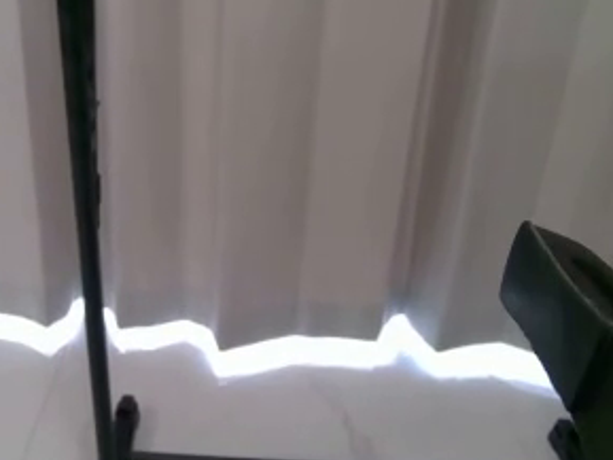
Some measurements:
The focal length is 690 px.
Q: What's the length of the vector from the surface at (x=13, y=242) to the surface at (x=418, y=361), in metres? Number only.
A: 0.80
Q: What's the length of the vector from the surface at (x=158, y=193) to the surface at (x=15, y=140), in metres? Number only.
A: 0.27
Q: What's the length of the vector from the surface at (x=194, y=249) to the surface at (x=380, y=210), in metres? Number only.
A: 0.35
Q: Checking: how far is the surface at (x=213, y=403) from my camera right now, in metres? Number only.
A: 1.19
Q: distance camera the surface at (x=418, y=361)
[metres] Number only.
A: 1.35
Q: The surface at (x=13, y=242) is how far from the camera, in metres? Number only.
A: 1.25
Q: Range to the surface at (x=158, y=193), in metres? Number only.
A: 1.26
